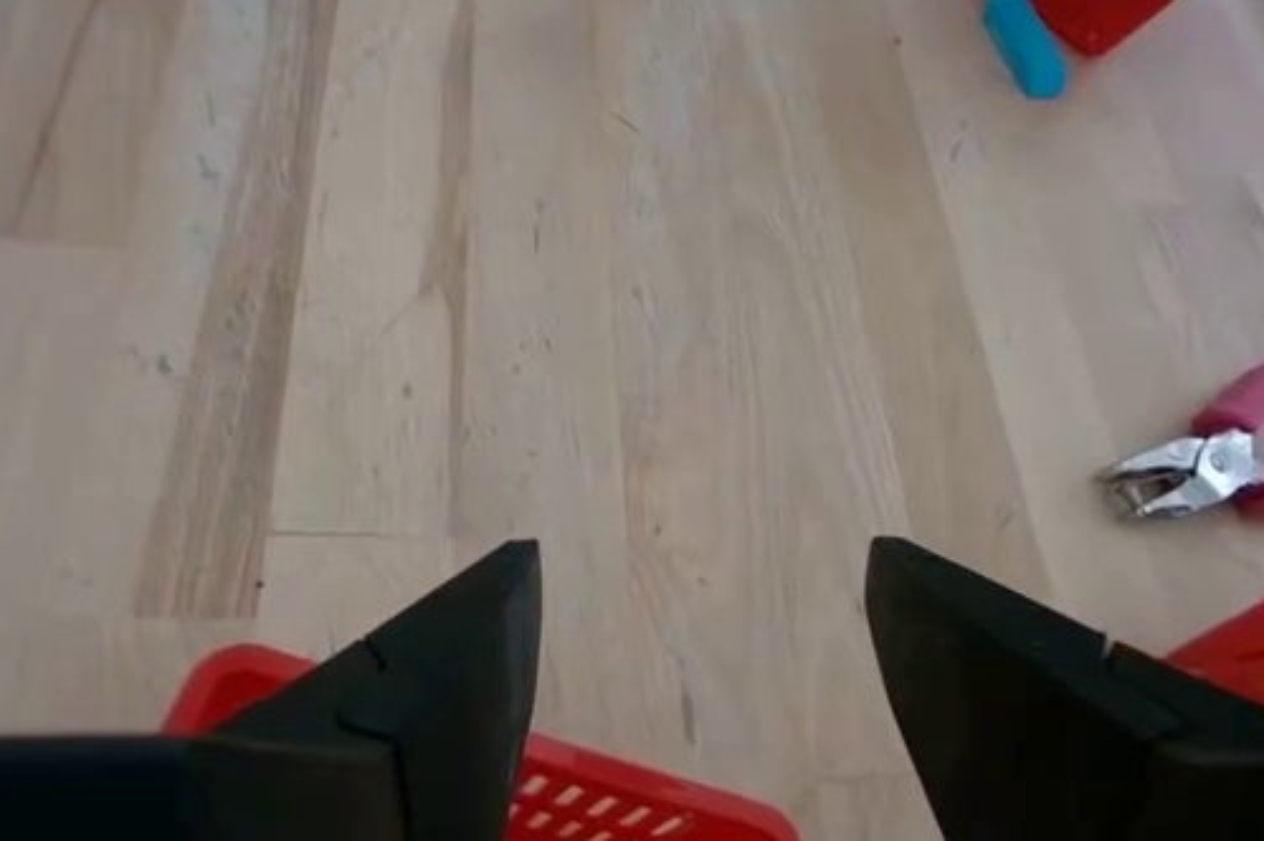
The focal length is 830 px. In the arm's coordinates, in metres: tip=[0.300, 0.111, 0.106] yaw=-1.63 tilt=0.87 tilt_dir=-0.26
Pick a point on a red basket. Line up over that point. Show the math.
Red basket: at (611, 819)
Where the gripper would land: (564, 705)
Gap right in the image ≈ 0.005 m
Gap up in the image ≈ -0.028 m
Image right, in the arm's axes = (cos(yaw), sin(yaw)) = (cos(-1.63), sin(-1.63)) = (-0.059, -0.998)
Image up, in the arm's axes = (-sin(yaw), cos(yaw)) = (0.998, -0.059)
Move = gap right × image right + gap up × image up = 0.005 × (-0.059, -0.998) + (-0.028) × (0.998, -0.059) = (-0.028, -0.003) m
Goal = tip + move = (0.300, 0.111) + (-0.028, -0.003) = (0.272, 0.108) m
Length of the move = √((-0.028)² + (-0.003)²) = 0.028 m
Lined up already (within 0.02 m)? 0.028 ≥ 0.02, so no
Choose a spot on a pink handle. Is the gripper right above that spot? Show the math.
Pink handle: at (1247, 401)
Where the gripper would land: (564, 705)
Gap right in the image ≈ 0.249 m
Gap up in the image ≈ 0.116 m
Image right, in the arm's axes = (cos(yaw), sin(yaw)) = (cos(-1.63), sin(-1.63)) = (-0.059, -0.998)
Image up, in the arm's axes = (-sin(yaw), cos(yaw)) = (0.998, -0.059)
Move = gap right × image right + gap up × image up = 0.249 × (-0.059, -0.998) + 0.116 × (0.998, -0.059) = (0.101, -0.255) m
Goal = tip + move = (0.300, 0.111) + (0.101, -0.255) = (0.401, -0.144) m
Length of the move = √(0.101² + (-0.255)²) = 0.274 m
Lined up (within 0.02 m)? 0.274 ≥ 0.02, so no
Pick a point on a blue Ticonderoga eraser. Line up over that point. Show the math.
Blue Ticonderoga eraser: at (1022, 41)
Where the gripper would land: (564, 705)
Gap right in the image ≈ 0.201 m
Gap up in the image ≈ 0.300 m
Image right, in the arm's axes = (cos(yaw), sin(yaw)) = (cos(-1.63), sin(-1.63)) = (-0.059, -0.998)
Image up, in the arm's axes = (-sin(yaw), cos(yaw)) = (0.998, -0.059)
Move = gap right × image right + gap up × image up = 0.201 × (-0.059, -0.998) + 0.300 × (0.998, -0.059) = (0.288, -0.218) m
Goal = tip + move = (0.300, 0.111) + (0.288, -0.218) = (0.588, -0.107) m
Length of the move = √(0.288² + (-0.218)²) = 0.361 m
Lined up already (within 0.02 m)? 0.361 ≥ 0.02, so no
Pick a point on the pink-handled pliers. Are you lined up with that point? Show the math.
Pink-handled pliers: at (1204, 472)
Where the gripper would land: (564, 705)
Gap right in the image ≈ 0.218 m
Gap up in the image ≈ 0.084 m
Image right, in the arm's axes = (cos(yaw), sin(yaw)) = (cos(-1.63), sin(-1.63)) = (-0.059, -0.998)
Image up, in the arm's axes = (-sin(yaw), cos(yaw)) = (0.998, -0.059)
Move = gap right × image right + gap up × image up = 0.218 × (-0.059, -0.998) + 0.084 × (0.998, -0.059) = (0.071, -0.223) m
Goal = tip + move = (0.300, 0.111) + (0.071, -0.223) = (0.371, -0.112) m
Length of the move = √(0.071² + (-0.223)²) = 0.234 m
Lined up (within 0.02 m)? 0.234 ≥ 0.02, so no
